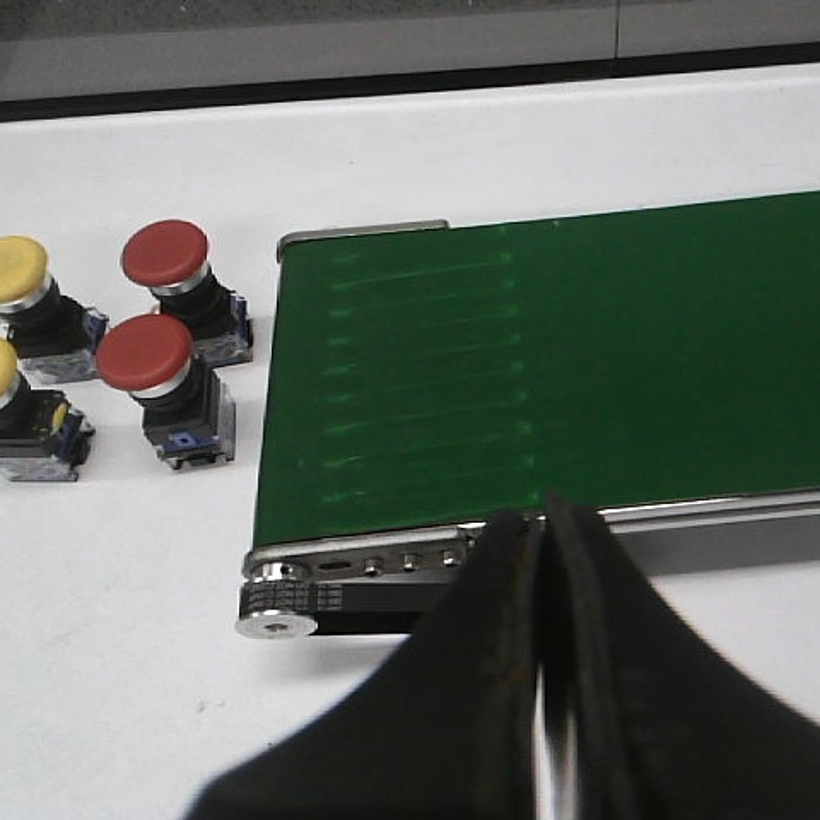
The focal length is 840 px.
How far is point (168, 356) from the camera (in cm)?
34.6
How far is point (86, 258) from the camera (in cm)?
47.7
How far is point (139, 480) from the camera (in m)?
0.400
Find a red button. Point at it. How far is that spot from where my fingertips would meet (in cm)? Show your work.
Where the fingertips would meet: at (535, 614), depth ≈ 11.6 cm
Red button: at (166, 251), depth ≈ 37.9 cm
Ahead = object depth − fingertip depth = 37.9 − 11.6 = 26.3 cm
Right of the fingertips ≈ -16.6 cm
Down from the fingertips ≈ -8.8 cm
Distance = √(ahead² + right² + down²) = √(26.3² + (-16.6)² + (-8.8)²) = 32.3 cm
